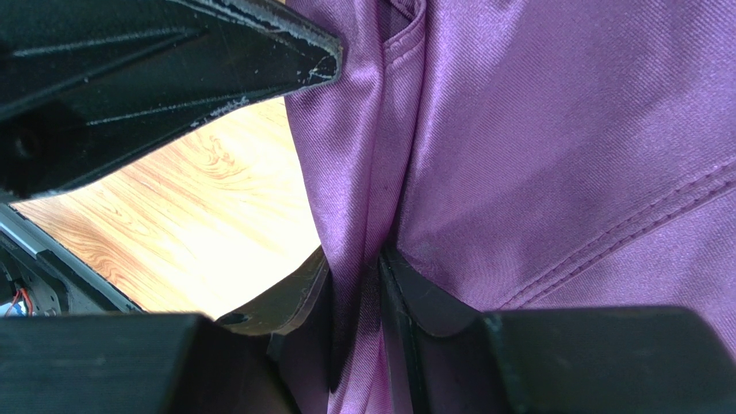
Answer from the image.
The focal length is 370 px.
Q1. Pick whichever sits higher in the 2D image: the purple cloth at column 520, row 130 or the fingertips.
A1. the purple cloth at column 520, row 130

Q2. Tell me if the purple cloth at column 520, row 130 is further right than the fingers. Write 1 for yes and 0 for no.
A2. 1

